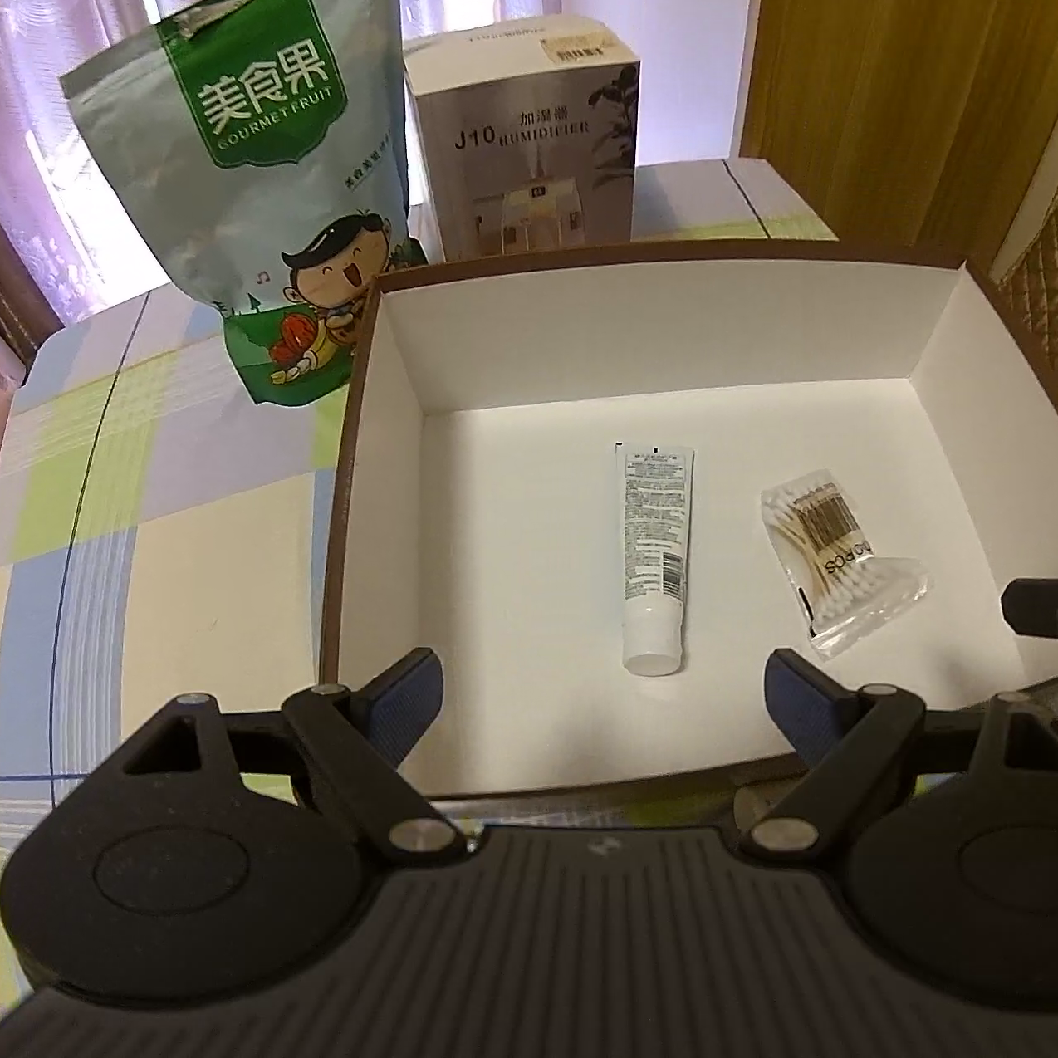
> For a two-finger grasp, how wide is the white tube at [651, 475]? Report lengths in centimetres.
3.1 centimetres.
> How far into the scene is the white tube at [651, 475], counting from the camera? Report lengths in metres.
0.344 metres.
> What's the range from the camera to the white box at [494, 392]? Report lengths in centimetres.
36.6 centimetres.
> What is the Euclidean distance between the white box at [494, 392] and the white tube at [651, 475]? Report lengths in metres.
0.108 metres.
